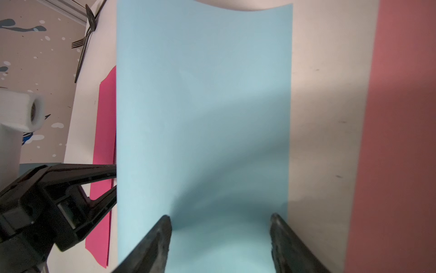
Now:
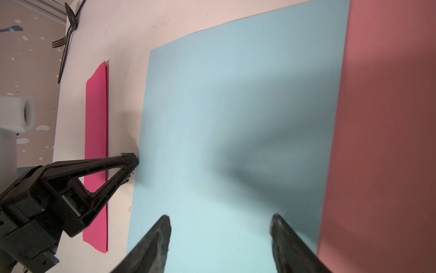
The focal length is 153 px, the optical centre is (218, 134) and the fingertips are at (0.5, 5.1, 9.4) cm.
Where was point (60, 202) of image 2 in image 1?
[55, 212]
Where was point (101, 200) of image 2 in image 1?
[100, 211]
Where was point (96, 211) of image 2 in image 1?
[93, 223]
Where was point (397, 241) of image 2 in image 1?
out of view
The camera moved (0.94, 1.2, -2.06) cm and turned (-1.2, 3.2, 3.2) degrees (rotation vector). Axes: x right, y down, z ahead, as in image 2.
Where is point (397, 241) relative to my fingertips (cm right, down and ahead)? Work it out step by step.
Same point in image 1: out of view, so can't triangulate
Depth by eye ≈ 7.7 cm
Right of the camera ≈ 9.0 cm
Down from the camera ≈ 5.0 cm
From the fingertips = (right, down, depth) − fingertips = (9.0, 5.0, 7.7) − (0.5, 5.1, 9.4) = (8.5, -0.1, -1.7) cm
Between the fingers? no
